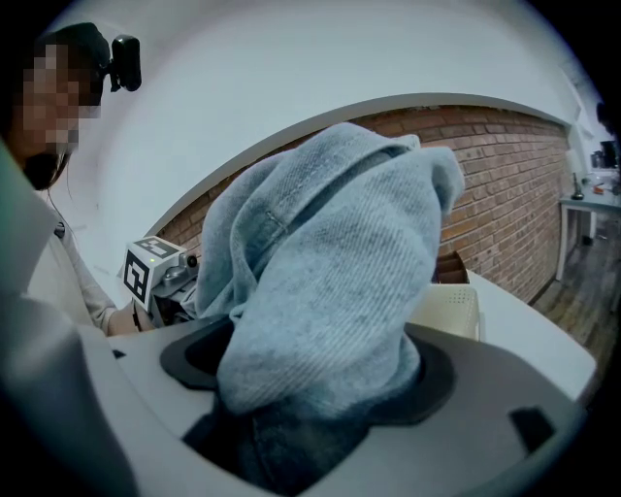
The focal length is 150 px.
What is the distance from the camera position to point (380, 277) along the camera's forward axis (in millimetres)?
55

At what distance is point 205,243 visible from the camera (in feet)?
0.29

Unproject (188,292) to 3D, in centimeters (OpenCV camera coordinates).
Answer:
(-13.7, 5.3, 14.3)

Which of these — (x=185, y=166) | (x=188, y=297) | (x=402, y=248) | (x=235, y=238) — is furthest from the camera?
(x=185, y=166)

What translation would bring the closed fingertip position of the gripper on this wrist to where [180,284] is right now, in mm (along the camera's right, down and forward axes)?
(-152, -6, 46)

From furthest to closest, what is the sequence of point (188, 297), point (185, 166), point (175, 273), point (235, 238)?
point (185, 166), point (175, 273), point (188, 297), point (235, 238)

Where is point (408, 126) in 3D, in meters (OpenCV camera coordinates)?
(0.406, -0.474, 0.403)

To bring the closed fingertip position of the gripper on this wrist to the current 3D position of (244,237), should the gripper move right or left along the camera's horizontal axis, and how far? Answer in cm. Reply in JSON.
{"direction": "left", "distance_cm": 2.7}

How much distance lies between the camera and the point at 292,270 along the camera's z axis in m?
0.07

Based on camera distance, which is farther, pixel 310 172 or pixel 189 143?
pixel 189 143

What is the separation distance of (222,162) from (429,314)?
30.54 inches

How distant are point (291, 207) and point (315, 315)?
0.05 meters

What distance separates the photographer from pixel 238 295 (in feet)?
0.27

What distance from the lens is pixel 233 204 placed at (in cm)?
8.3

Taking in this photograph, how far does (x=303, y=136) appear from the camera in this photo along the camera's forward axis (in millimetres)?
452

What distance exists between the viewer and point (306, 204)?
0.237 ft

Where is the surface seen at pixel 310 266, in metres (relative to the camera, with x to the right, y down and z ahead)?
(0.003, 0.008, 0.065)

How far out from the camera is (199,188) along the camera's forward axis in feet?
1.66

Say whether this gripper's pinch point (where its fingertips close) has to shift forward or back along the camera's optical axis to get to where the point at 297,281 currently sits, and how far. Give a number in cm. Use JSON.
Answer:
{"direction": "back", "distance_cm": 4.2}

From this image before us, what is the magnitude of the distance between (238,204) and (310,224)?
0.156 feet

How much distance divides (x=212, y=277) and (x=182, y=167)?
0.68 meters

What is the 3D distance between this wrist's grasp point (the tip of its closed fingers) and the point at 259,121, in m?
0.56

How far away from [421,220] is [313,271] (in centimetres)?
5.7

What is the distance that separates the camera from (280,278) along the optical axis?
68 millimetres

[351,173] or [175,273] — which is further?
[175,273]

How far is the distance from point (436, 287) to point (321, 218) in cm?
38.0

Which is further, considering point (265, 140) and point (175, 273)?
point (265, 140)
